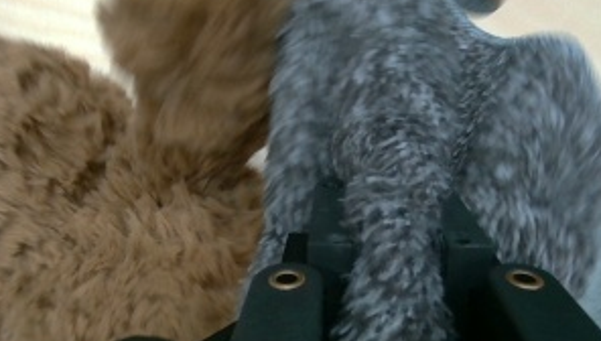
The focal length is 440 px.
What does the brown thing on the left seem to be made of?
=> Fluffy plush fabric
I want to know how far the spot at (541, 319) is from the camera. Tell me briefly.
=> The depth is 5.8 centimetres.
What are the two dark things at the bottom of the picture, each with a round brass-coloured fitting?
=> They are the black fingers of the gripper.
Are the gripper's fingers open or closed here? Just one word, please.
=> Open
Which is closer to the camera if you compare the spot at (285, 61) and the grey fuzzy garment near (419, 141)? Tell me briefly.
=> That would be the grey fuzzy garment near (419, 141).
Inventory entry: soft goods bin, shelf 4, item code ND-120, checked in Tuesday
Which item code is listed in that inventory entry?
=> ND-120
